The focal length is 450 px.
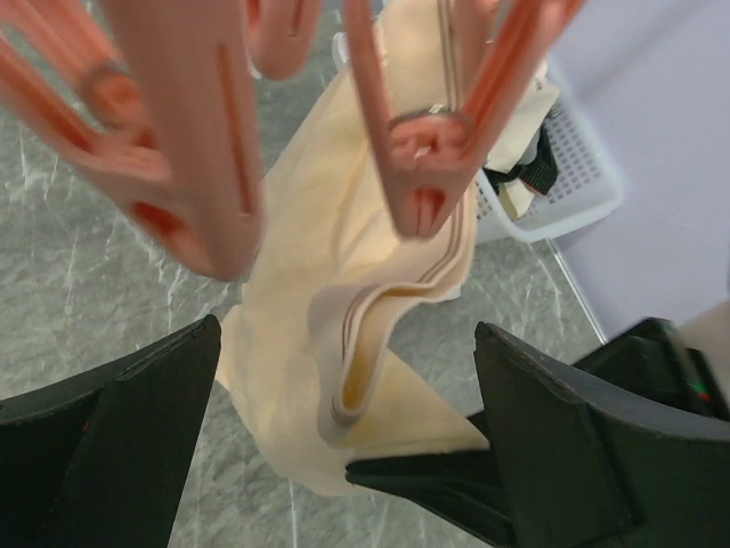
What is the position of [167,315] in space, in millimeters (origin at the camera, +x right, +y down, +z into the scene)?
(-173, 34, 391)

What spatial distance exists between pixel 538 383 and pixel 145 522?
0.307ft

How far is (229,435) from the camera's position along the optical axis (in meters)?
0.38

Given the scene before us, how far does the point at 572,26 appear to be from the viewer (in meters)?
0.60

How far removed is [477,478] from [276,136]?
0.44 meters

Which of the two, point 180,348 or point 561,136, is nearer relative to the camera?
point 180,348

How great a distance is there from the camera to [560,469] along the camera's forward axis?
8.4 cm

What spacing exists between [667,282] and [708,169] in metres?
0.15

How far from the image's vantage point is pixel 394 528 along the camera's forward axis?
16.23 inches

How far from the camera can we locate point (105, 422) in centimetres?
8.5

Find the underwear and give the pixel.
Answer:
(308, 263)

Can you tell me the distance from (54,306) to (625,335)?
39.6 centimetres

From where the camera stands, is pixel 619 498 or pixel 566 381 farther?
pixel 566 381

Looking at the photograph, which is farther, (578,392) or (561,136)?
(561,136)

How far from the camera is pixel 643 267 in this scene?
0.62 metres

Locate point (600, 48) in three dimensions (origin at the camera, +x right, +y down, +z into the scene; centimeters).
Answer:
(31.4, -30.2, 58.4)

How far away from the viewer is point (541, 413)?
0.09m

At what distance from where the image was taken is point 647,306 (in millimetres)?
629
